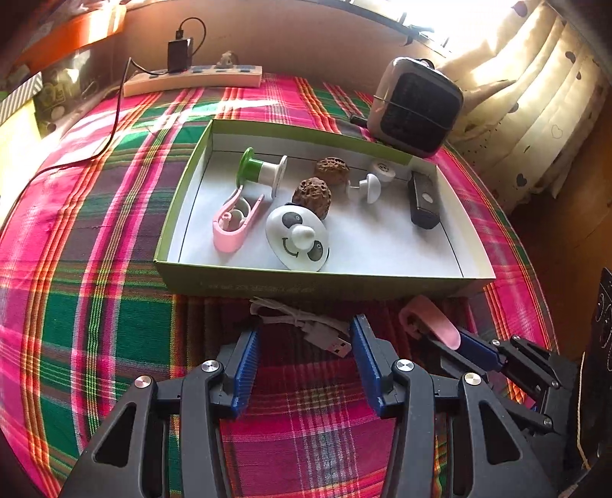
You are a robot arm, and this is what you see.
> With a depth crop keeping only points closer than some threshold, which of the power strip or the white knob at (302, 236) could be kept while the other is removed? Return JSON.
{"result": "the white knob"}
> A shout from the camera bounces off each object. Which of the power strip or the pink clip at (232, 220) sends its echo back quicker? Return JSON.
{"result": "the pink clip"}
